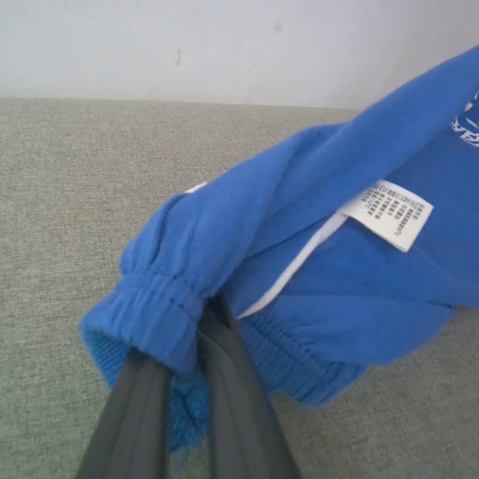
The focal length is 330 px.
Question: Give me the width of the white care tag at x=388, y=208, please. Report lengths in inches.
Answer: 1.0

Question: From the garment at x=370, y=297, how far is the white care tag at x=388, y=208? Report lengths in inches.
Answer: 1.3

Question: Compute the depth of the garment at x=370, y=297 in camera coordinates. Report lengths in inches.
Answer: 4.4

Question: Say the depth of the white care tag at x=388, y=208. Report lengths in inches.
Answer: 4.7

